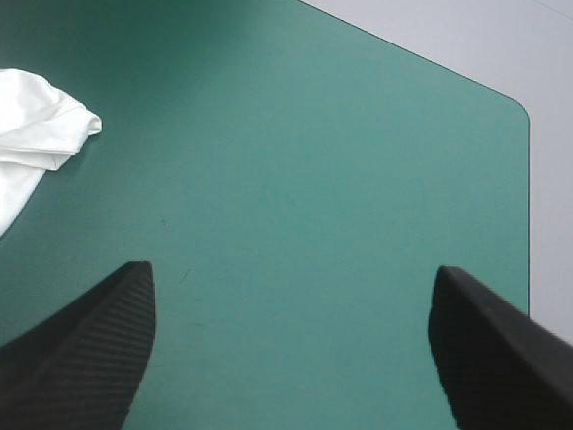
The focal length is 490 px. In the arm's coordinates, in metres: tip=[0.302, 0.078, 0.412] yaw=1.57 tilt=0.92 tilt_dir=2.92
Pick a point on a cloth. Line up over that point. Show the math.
Cloth: pixel (29, 126)
Spot straight below the gripper: (171, 403)
Offset right in the image ≈ -0.155 m
Offset up in the image ≈ 0.213 m
Image right, in the arm's axes = (cos(yaw), sin(yaw)) = (cos(1.57), sin(1.57)) = (0.001, 1.000)
Image up, in the arm's axes = (-sin(yaw), cos(yaw)) = (-1.000, 0.001)
Move = offset right * image right + offset up * image up = -0.155 * (0.001, 1.000) + 0.213 * (-1.000, 0.001) = (-0.213, -0.155) m
Goal = tip + move = (0.302, 0.078) + (-0.213, -0.155) = (0.089, -0.077) m
Length of the move = sqrt((-0.213)^2 + (-0.155)^2) = 0.263 m
Lined up already (within 0.02 m)? 0.263 >= 0.02, so no
